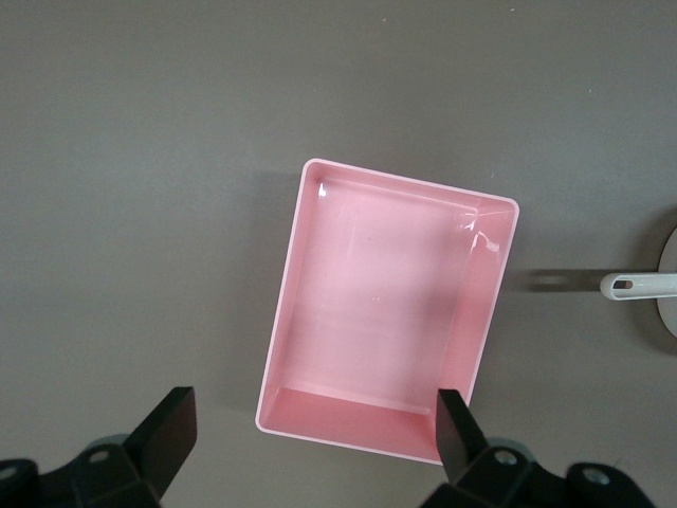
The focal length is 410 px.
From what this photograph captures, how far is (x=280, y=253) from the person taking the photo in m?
0.55

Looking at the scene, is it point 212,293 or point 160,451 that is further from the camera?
point 212,293

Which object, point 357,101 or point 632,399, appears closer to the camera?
point 357,101

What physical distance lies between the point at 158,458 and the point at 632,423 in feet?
2.28

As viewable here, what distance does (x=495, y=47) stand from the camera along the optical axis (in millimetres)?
528

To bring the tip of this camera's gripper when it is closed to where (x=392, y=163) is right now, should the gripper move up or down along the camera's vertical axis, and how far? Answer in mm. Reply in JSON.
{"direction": "up", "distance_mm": 188}

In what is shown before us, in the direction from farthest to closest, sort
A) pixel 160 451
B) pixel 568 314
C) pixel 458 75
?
1. pixel 568 314
2. pixel 458 75
3. pixel 160 451

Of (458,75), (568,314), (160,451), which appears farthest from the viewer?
(568,314)

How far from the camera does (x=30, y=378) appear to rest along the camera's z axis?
56.9 cm

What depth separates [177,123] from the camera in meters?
0.53

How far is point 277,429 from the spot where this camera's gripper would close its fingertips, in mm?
355

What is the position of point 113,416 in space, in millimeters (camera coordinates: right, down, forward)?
(-324, 224, 578)

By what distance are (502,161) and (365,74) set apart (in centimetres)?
21.5

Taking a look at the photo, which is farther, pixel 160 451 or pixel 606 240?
pixel 606 240

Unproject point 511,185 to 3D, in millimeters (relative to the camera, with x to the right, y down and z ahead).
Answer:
(228, -98, 549)

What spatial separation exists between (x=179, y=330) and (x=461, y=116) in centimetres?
47.8

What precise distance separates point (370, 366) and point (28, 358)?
47.8 cm

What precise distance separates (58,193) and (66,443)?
0.35 meters

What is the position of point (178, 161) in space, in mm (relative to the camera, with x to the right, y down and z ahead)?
(-216, -128, 539)

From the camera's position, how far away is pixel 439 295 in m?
0.56

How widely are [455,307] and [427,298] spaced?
0.04 meters

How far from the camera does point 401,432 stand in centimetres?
52.9

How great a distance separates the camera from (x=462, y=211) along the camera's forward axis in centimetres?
55.0

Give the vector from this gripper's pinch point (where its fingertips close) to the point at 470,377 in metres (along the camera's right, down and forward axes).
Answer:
(0.162, 0.078, 0.319)

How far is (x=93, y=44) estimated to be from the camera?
52.0 cm

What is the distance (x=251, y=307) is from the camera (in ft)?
1.84

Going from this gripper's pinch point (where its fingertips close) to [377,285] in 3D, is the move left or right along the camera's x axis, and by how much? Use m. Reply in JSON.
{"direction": "right", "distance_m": 0.058}
